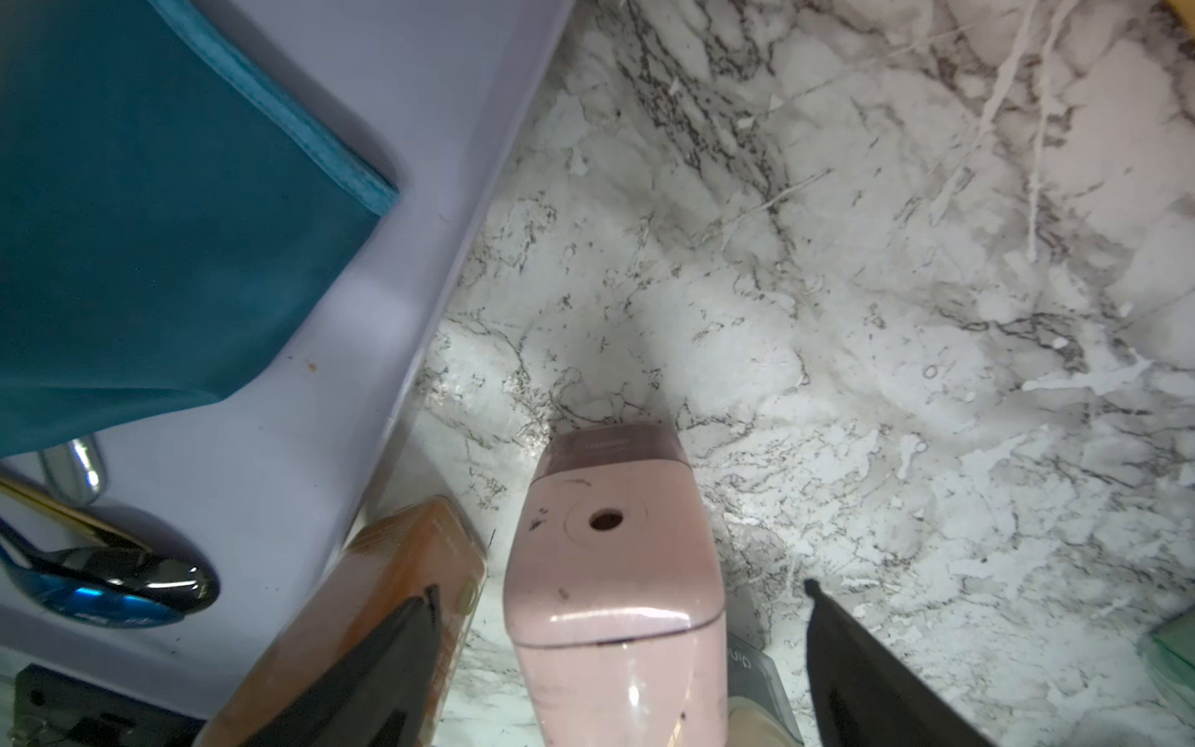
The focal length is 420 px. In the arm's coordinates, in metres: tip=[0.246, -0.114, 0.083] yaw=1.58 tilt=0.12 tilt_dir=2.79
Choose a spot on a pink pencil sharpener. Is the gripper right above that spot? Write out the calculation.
Pink pencil sharpener: pixel (612, 595)
Spot straight below the gripper: (611, 616)
Gap right in the image ~ 0.000 m
Gap up in the image ~ 0.006 m
Image right, in the arm's axes = (cos(yaw), sin(yaw)) = (cos(1.58), sin(1.58)) = (-0.009, 1.000)
Image up, in the arm's axes = (-sin(yaw), cos(yaw)) = (-1.000, -0.009)
Move = gap right * image right + gap up * image up = 0.000 * (-0.009, 1.000) + 0.006 * (-1.000, -0.009) = (-0.006, 0.000) m
Target = tip + move = (0.246, -0.114) + (-0.006, 0.000) = (0.240, -0.114) m
Distance to move = sqrt((-0.006)**2 + 0.000**2) = 0.006 m
Lined up (within 0.02 m)? 0.006 < 0.02, so yes
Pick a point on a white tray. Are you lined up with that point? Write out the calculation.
White tray: pixel (417, 76)
Spot straight below the gripper: (611, 616)
Gap right in the image ~ -0.054 m
Gap up in the image ~ 0.118 m
Image right, in the arm's axes = (cos(yaw), sin(yaw)) = (cos(1.58), sin(1.58)) = (-0.009, 1.000)
Image up, in the arm's axes = (-sin(yaw), cos(yaw)) = (-1.000, -0.009)
Move = gap right * image right + gap up * image up = -0.054 * (-0.009, 1.000) + 0.118 * (-1.000, -0.009) = (-0.118, -0.055) m
Target = tip + move = (0.246, -0.114) + (-0.118, -0.055) = (0.128, -0.169) m
Distance to move = sqrt((-0.118)**2 + (-0.055)**2) = 0.130 m
Lined up (within 0.02 m)? 0.130 >= 0.02, so no
